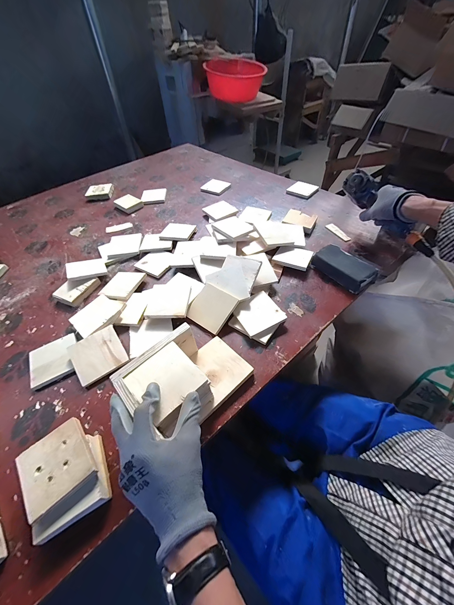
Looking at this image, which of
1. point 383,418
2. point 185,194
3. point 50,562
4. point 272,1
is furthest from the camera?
point 272,1

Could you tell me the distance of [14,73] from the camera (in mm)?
1347

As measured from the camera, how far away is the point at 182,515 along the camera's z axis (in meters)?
0.250

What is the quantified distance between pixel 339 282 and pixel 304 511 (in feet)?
1.483

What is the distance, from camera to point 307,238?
70.5 centimetres

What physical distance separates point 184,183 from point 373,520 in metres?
1.082

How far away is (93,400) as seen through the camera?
433 millimetres

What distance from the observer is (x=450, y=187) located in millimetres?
1307

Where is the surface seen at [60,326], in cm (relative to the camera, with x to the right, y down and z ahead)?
(-37.8, 5.4, 54.8)

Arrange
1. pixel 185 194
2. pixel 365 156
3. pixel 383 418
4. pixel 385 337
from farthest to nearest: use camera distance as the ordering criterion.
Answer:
pixel 365 156, pixel 185 194, pixel 385 337, pixel 383 418

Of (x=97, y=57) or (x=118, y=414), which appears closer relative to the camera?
(x=118, y=414)

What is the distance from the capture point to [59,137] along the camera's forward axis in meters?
1.680

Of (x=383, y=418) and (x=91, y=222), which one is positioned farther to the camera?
(x=91, y=222)

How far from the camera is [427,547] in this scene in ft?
0.758

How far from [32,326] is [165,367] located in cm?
40.1

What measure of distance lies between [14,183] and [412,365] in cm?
240.2

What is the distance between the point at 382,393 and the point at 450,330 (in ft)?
0.742

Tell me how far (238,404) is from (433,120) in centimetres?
150.1

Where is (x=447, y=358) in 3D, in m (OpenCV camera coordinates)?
(0.480, 0.122, 0.526)

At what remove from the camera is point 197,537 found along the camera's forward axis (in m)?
0.242

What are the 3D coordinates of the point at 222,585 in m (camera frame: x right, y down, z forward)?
(-0.004, 0.259, 0.221)

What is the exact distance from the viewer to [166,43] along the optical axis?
144.2 centimetres

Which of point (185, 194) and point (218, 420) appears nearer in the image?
point (218, 420)
